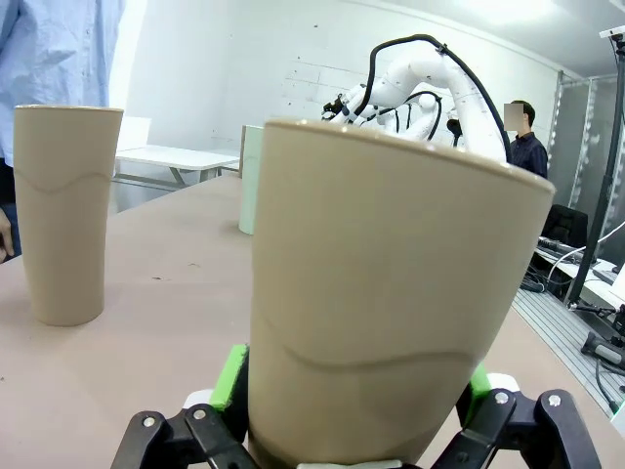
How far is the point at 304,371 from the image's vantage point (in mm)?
73

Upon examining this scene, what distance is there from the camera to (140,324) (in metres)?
0.249

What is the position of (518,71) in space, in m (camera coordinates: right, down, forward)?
(2.507, -2.081, 3.491)

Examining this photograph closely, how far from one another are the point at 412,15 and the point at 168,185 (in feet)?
10.919

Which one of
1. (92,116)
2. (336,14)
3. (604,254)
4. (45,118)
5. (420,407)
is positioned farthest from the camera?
(336,14)

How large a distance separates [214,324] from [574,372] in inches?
26.39

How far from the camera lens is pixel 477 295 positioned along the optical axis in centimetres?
6.4

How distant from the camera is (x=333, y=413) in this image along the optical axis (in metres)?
0.075

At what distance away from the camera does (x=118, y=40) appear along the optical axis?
1.592 meters

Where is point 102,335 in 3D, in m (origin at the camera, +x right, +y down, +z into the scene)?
(-0.156, 0.069, 0.224)

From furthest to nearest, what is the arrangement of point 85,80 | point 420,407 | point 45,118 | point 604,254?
point 604,254
point 85,80
point 45,118
point 420,407

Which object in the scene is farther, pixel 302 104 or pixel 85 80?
pixel 302 104

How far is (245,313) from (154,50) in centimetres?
218.6

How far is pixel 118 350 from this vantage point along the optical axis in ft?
0.701

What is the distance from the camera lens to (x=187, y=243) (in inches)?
17.33

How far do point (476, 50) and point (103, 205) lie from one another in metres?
4.335

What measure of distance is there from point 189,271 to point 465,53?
415.3 centimetres

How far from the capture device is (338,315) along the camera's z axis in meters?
0.066

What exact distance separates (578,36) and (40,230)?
4.269 meters

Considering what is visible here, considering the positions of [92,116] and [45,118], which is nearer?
[45,118]

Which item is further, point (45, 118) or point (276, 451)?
point (45, 118)

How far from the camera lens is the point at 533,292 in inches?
37.66

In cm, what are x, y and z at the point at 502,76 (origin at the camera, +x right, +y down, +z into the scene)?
(224.9, -196.3, 348.9)
